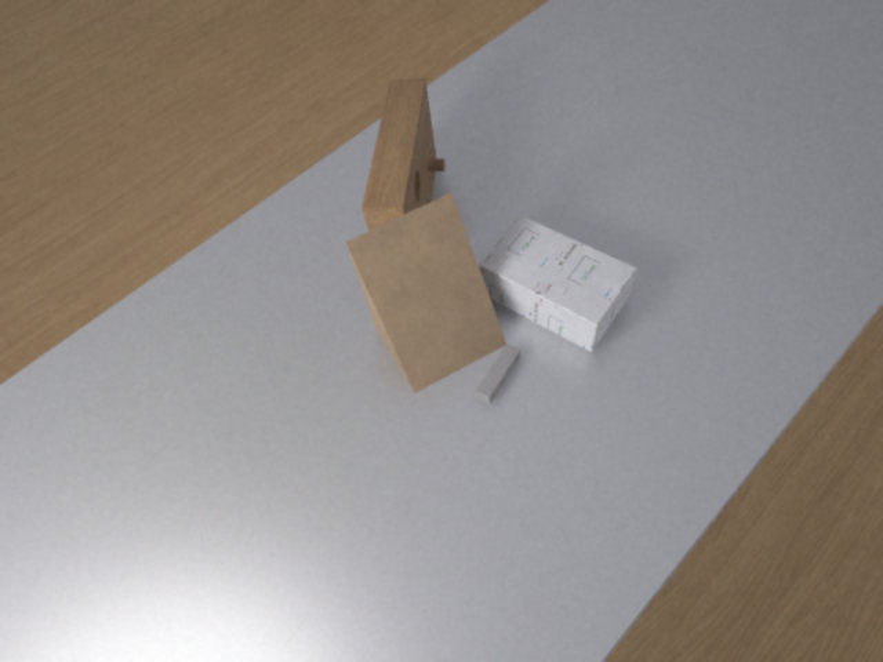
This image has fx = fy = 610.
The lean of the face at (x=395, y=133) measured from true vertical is 90 degrees.
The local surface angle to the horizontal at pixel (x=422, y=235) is 57 degrees.
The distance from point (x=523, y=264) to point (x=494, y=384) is 12 cm.
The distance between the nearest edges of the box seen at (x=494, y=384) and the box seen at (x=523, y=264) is 4 cm.
